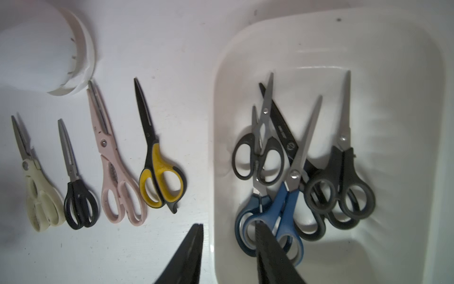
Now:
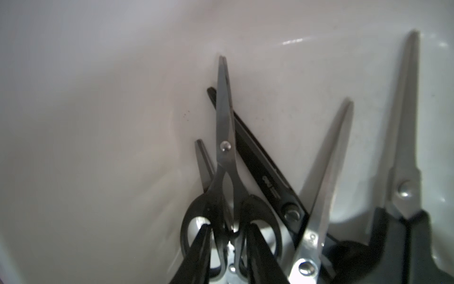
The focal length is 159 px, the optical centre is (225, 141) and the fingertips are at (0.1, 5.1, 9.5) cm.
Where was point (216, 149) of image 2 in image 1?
[261, 111]
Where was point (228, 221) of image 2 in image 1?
[261, 146]
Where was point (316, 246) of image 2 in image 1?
[300, 163]
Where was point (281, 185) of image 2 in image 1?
[287, 131]
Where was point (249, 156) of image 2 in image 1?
[274, 116]
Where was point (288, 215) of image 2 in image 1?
[288, 146]
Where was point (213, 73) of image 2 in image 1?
[264, 78]
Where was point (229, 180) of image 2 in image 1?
[263, 127]
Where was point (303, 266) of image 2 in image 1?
[293, 173]
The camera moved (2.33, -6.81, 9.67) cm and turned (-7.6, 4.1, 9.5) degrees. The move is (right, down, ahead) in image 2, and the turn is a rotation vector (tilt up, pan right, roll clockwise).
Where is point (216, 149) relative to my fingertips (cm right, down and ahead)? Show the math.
Match in image 1: (261, 111)
Lens distortion: small
With the camera's turn undone = (261, 111) rotated by (7.6, -4.1, -9.5) degrees = (243, 84)
Shift in y = 84 - 149 = -65 px
Pixels from centre = 84 - 141 = -57 px
Depth = (focal length * move down - pixels from centre * move ahead) / shift = (159 * (-6.81) - (-57) * 9.67) / (-65) = (-1082.79 - (-551.19)) / (-65) = -531.6 / (-65) = 8.2 cm
Right of the camera = (x - centre x) * depth / focal length = (216 - 225) * 8.2 / 159 = -0.5 cm
Down from the camera = (y - centre y) * depth / focal length = (149 - 141) * 8.2 / 159 = 0.4 cm
Offset = (right, down, depth) - fingertips = (-0.5, 0.4, 8.2) - (0.1, 5.1, 9.5) = (-0.6, -4.7, -1.3) cm
If I closed now, would that point be between the fingertips? no
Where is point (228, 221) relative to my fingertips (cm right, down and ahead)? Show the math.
Match in image 1: (261, 146)
Lens distortion: small
With the camera's turn undone = (261, 146) rotated by (7.6, -4.1, -9.5) degrees = (248, 120)
Shift in y = 120 - 221 = -101 px
Pixels from centre = 120 - 141 = -21 px
Depth = (focal length * move down - pixels from centre * move ahead) / shift = (159 * (-6.81) - (-21) * 9.67) / (-101) = (-1082.79 - (-203.07)) / (-101) = -879.72 / (-101) = 8.7 cm
Right of the camera ≈ 0.2 cm
Down from the camera ≈ 4.1 cm
Offset = (right, down, depth) - fingertips = (0.2, 4.1, 8.7) - (0.1, 5.1, 9.5) = (0.1, -1.0, -0.8) cm
If I closed now, would that point be between the fingertips? maybe
